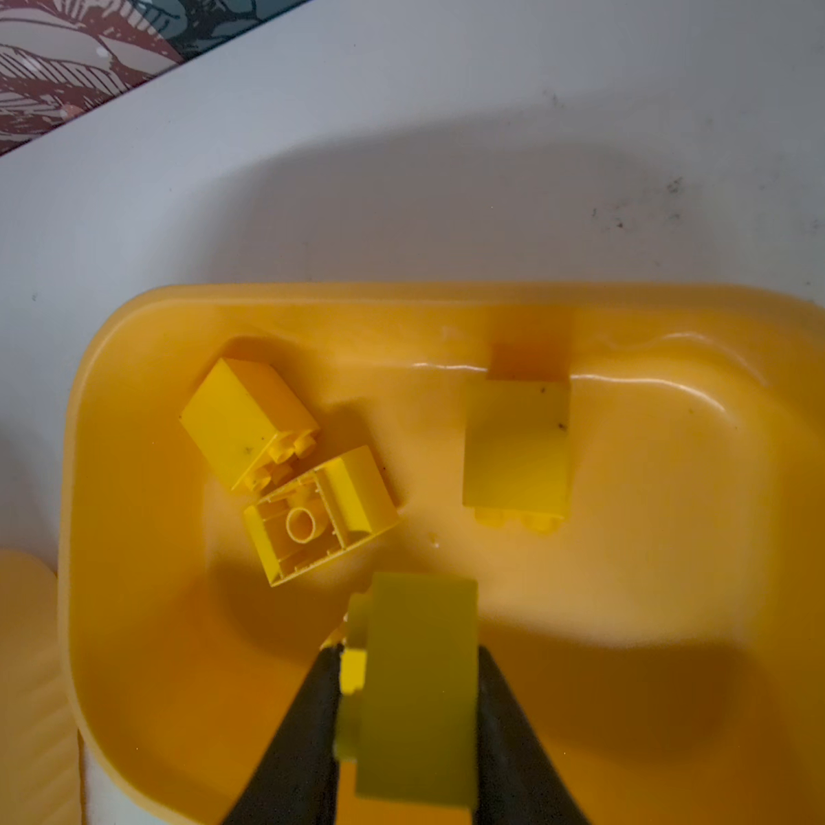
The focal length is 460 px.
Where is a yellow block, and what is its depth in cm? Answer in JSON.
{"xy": [408, 726], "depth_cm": 7.4}
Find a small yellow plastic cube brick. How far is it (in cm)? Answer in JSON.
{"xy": [247, 422], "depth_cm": 17.6}
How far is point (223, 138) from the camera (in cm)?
22.0
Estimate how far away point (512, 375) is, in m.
0.172
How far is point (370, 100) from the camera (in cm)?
19.5
